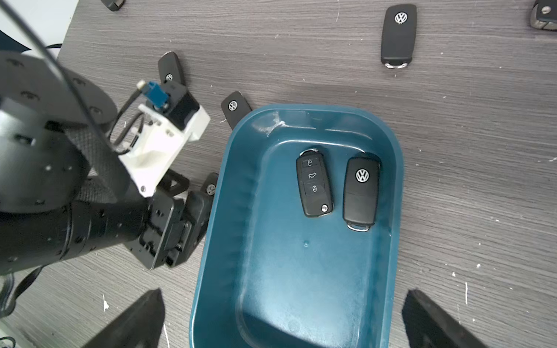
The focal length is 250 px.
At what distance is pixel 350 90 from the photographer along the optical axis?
28.7 centimetres

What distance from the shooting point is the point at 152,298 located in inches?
3.64

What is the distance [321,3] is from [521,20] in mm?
219

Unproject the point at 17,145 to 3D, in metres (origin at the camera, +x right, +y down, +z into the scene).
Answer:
(-0.123, -0.013, 0.123)

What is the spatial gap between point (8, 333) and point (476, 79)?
0.743 m

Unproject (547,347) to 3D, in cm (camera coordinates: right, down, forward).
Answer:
(21.6, 12.9, 19.5)

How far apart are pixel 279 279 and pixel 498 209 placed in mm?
223

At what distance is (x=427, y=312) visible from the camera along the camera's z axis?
3.14 inches

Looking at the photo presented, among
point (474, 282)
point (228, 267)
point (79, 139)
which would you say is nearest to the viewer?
point (79, 139)

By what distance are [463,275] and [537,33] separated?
0.231m

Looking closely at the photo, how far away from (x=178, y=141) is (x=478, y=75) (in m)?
0.295

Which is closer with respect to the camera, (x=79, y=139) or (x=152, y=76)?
(x=79, y=139)

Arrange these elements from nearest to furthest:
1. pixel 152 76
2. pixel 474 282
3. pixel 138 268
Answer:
pixel 474 282 → pixel 138 268 → pixel 152 76

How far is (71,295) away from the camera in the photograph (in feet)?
1.318

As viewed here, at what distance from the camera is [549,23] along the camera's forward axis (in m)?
0.211

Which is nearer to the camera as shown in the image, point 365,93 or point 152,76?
point 365,93

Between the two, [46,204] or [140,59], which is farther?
[140,59]

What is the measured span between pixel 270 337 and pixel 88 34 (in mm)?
622

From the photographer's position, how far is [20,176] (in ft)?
0.422

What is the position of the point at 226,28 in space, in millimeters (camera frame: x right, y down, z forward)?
(-79, -209, 374)

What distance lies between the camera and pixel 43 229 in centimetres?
16.1

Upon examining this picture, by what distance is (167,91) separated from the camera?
20.3cm

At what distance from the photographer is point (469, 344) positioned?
0.065 meters
